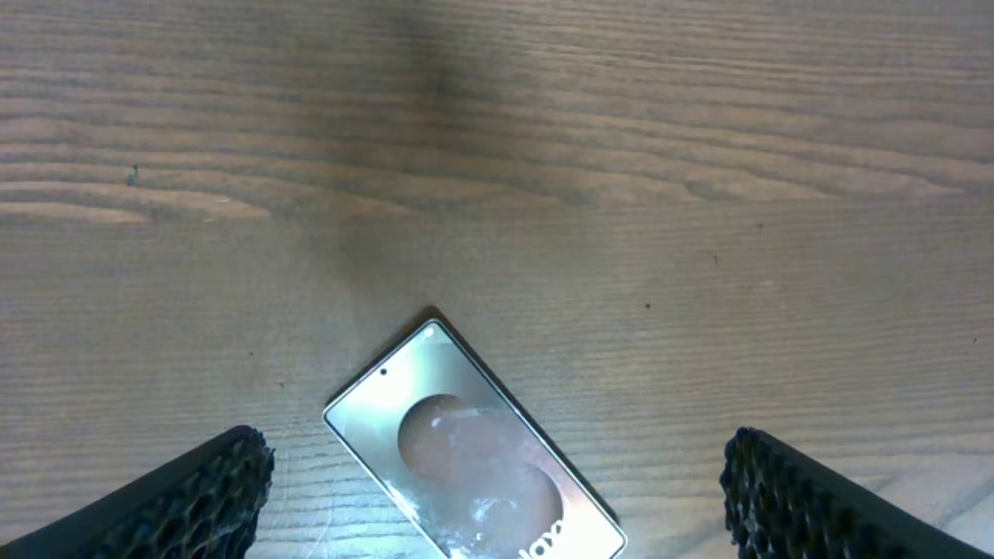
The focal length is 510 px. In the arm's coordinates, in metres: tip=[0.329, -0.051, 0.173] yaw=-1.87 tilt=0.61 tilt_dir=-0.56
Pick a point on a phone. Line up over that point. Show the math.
Phone: at (429, 421)
Spot straight below the gripper: (440, 387)
Gap right in the image: about -0.004 m
Gap up in the image: about -0.017 m
Image right, in the arm's axes = (cos(yaw), sin(yaw)) = (cos(-1.87), sin(-1.87)) = (-0.295, -0.956)
Image up, in the arm's axes = (-sin(yaw), cos(yaw)) = (0.956, -0.295)
Move = gap right * image right + gap up * image up = -0.004 * (-0.295, -0.956) + (-0.017) * (0.956, -0.295) = (-0.015, 0.009) m
New position = tip + move = (0.329, -0.051) + (-0.015, 0.009) = (0.314, -0.042) m
Distance to move = sqrt((-0.015)^2 + 0.009^2) = 0.017 m
Already lined up (within 0.02 m)? 0.017 < 0.02, so yes
